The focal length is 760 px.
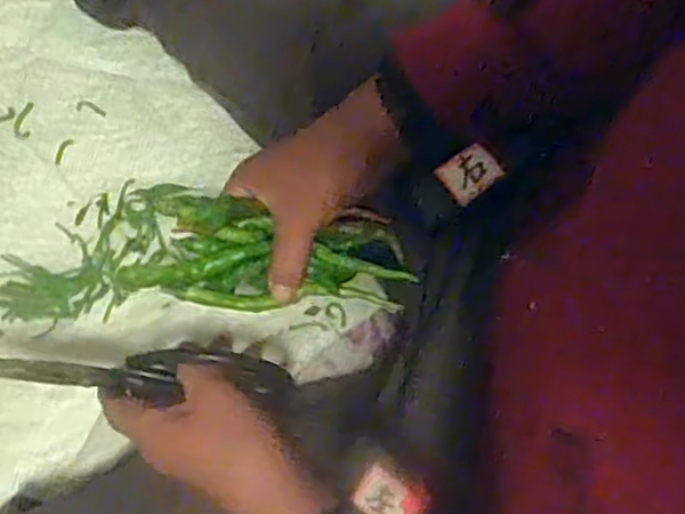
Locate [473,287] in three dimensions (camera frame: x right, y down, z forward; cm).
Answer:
(6.7, 1.6, 40.6)

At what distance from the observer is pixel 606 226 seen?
0.372m

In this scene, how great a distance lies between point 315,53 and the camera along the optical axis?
0.468m

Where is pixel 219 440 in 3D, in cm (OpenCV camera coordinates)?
(-6.4, 9.5, 39.1)

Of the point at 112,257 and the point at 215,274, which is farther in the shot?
the point at 112,257

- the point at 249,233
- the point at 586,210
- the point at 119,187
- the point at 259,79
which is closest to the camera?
the point at 586,210

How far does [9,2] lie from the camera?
56.0 cm

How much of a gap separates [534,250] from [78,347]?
314 mm

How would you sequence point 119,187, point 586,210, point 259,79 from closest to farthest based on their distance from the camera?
point 586,210, point 259,79, point 119,187

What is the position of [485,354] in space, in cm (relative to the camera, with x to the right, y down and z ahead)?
(7.2, 5.0, 39.6)

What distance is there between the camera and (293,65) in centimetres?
48.1

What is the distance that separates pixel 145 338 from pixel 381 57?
248 mm

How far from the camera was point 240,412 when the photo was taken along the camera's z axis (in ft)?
1.304

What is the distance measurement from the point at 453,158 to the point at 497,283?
0.224 ft

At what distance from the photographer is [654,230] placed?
357 millimetres

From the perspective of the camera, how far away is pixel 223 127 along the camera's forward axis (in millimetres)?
550

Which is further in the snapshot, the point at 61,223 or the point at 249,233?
the point at 61,223

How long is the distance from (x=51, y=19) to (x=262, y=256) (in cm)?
29.0

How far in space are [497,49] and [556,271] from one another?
0.112m

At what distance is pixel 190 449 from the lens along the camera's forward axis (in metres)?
0.392

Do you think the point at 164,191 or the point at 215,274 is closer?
the point at 215,274

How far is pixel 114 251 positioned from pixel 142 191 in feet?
0.158

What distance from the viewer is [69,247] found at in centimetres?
53.6
